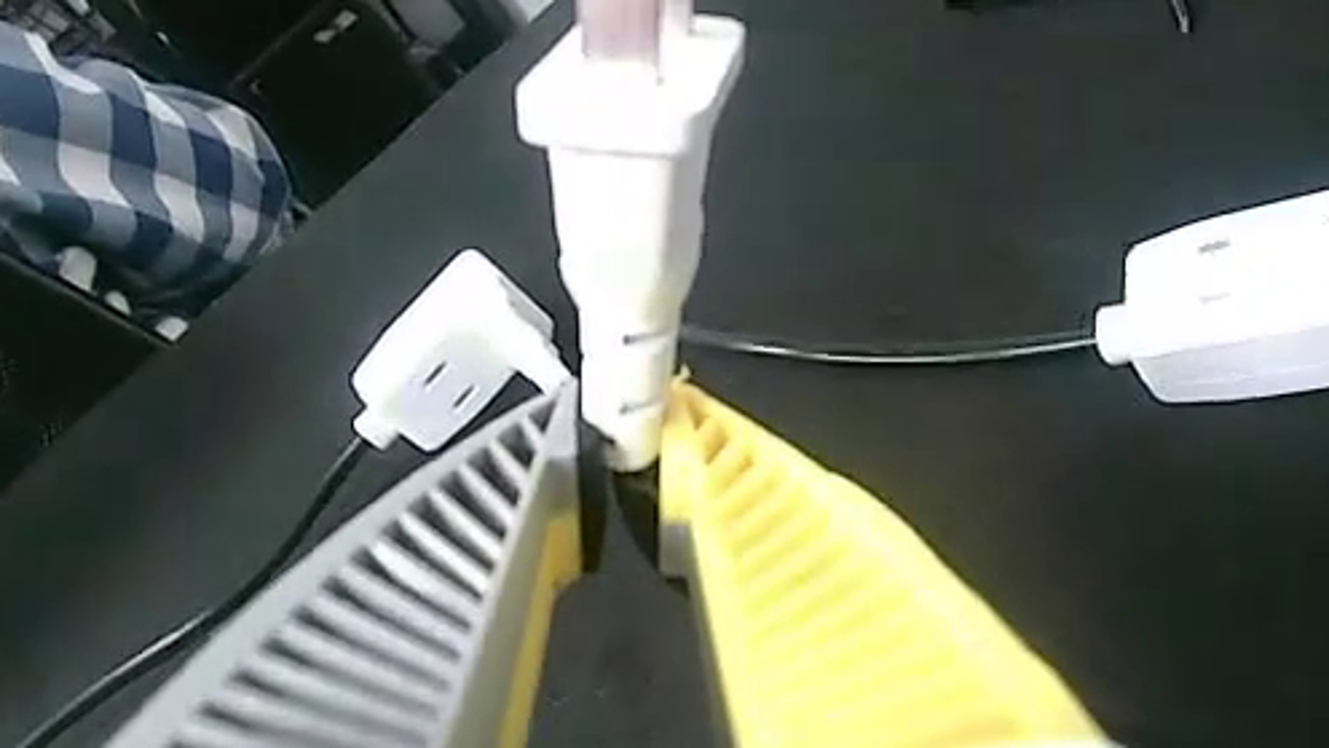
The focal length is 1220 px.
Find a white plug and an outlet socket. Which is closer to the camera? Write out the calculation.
White plug: pixel (628, 183), depth ≈ 10.6 cm
Outlet socket: pixel (454, 365), depth ≈ 31.2 cm
Depths: 10.6 < 31.2
Closer: white plug
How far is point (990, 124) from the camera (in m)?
0.313
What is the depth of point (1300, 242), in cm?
20.2
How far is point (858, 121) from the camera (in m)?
0.339
